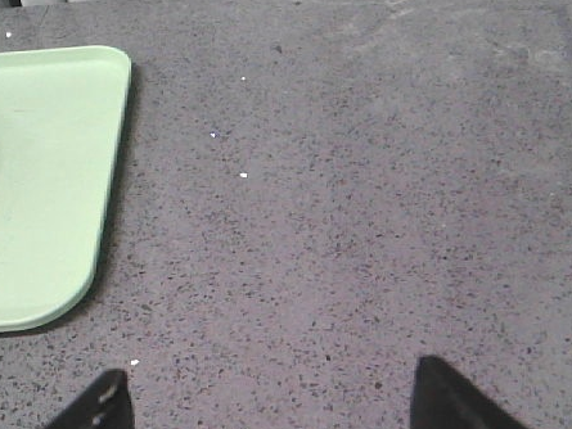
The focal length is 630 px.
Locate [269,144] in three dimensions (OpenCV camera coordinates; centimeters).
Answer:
(-1.1, -4.6, 41.9)

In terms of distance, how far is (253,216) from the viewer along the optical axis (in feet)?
1.217

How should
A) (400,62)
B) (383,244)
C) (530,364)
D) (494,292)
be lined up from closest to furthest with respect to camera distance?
(530,364), (494,292), (383,244), (400,62)

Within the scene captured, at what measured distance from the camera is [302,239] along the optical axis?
356 millimetres

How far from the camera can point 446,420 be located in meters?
0.094

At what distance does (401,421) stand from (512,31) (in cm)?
34.5

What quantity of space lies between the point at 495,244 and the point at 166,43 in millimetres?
314

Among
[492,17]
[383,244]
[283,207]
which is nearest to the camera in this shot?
[383,244]

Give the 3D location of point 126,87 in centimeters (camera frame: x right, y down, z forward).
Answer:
(-11.4, -9.0, 45.3)

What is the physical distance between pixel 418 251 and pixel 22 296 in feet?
0.701

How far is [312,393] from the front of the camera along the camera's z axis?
0.288 meters

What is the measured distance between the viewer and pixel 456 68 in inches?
18.51

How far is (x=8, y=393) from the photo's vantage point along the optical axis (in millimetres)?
295

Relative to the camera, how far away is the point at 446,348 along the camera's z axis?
302 millimetres

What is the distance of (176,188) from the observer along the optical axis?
393 mm

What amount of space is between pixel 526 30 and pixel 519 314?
0.905 ft

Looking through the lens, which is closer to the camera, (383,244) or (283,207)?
(383,244)

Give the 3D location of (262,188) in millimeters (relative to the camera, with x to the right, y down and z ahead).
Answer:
(-14, -16, 389)

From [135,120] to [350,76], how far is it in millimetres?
159

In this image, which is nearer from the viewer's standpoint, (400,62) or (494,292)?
(494,292)

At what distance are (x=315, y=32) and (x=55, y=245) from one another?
277mm

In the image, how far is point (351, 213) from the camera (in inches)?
14.51

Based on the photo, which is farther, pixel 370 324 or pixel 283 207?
pixel 283 207
